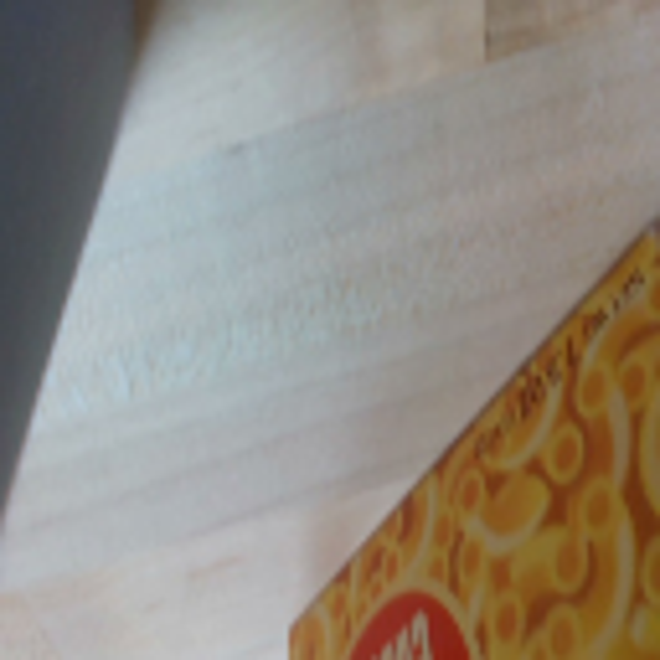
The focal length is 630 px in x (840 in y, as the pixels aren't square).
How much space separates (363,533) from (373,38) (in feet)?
0.306

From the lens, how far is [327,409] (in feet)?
0.472

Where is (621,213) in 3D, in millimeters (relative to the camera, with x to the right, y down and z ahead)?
(57, -17, 126)

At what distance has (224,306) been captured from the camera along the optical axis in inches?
5.13

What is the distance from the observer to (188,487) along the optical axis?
0.153 m

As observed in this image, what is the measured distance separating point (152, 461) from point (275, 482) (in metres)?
0.029

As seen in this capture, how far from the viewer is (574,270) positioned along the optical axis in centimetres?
13.1

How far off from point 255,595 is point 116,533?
3.9 centimetres

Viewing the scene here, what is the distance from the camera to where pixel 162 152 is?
115 mm

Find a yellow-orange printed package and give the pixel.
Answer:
(518, 518)

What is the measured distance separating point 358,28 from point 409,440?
0.072 metres

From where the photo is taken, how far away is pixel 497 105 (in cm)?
11.6

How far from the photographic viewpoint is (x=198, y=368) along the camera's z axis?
0.450 feet

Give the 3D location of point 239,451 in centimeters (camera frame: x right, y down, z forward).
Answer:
(-2.1, 2.1, 14.8)

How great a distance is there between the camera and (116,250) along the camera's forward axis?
123 mm

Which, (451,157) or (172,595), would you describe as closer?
(451,157)

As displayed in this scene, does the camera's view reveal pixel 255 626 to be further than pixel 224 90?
Yes

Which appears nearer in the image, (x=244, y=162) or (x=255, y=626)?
(x=244, y=162)
